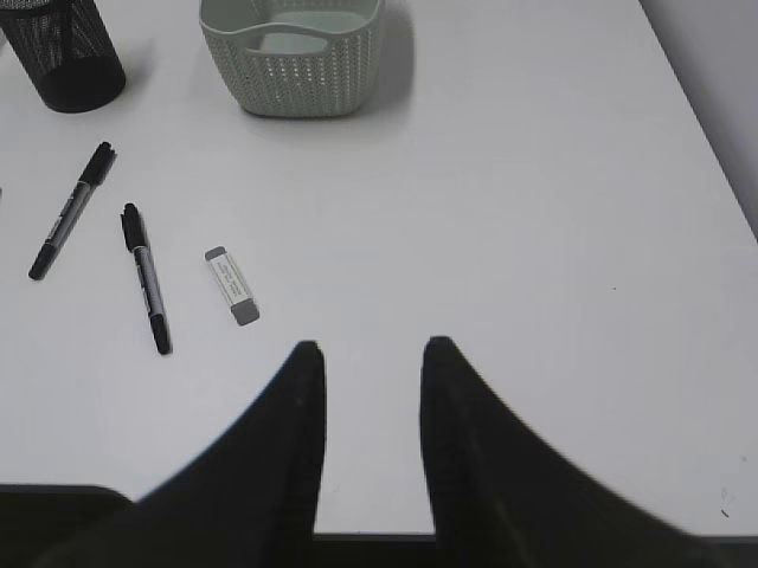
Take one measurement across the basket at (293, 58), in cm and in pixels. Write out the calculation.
Actual span ≈ 13.4 cm
Edges: (213, 58), (378, 58)
Span in pixels = 378 − 213 = 165 px
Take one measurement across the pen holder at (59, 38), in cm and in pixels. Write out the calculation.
Actual span ≈ 7.3 cm
Edges: (23, 65), (105, 29)
Span in pixels = √((105 − 23)² + (65 − 29)²) = 90 px
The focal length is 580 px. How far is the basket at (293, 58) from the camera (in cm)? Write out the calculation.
Depth = focal length × actual span ÷ span in pixels = 580 × 13.4 ÷ 165 = 47.1 cm
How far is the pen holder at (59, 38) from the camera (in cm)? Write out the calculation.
Depth = focal length × actual span ÷ span in pixels = 580 × 7.3 ÷ 90 = 47.0 cm
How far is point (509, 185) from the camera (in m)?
0.457
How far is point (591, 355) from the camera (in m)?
0.367
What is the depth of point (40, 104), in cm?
53.2
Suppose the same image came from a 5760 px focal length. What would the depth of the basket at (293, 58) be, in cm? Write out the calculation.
Depth = focal length × actual span ÷ span in pixels = 5760 × 13.4 ÷ 165 = 467.8 cm
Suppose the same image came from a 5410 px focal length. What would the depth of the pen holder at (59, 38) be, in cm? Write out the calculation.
Depth = focal length × actual span ÷ span in pixels = 5410 × 7.3 ÷ 90 = 438.8 cm
